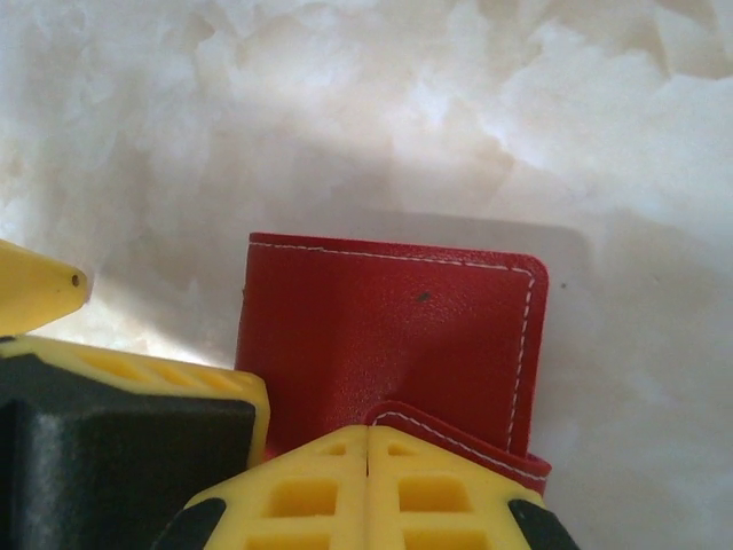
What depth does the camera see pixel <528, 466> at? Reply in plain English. The range from the camera to pixel <528, 466> is 8.9 centimetres.
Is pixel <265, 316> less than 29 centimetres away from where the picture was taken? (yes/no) yes
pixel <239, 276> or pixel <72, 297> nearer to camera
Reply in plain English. Comparing pixel <239, 276> with pixel <72, 297>, the nearer to the camera is pixel <239, 276>.
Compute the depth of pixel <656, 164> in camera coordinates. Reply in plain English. The camera is separated from pixel <656, 164> by 9.2 centimetres.
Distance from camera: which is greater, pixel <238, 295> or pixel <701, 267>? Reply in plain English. Between pixel <701, 267> and pixel <238, 295>, the one that lies farther from the camera is pixel <238, 295>.
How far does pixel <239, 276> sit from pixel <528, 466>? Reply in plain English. From pixel <528, 466> to pixel <239, 276> it is 9.5 centimetres.
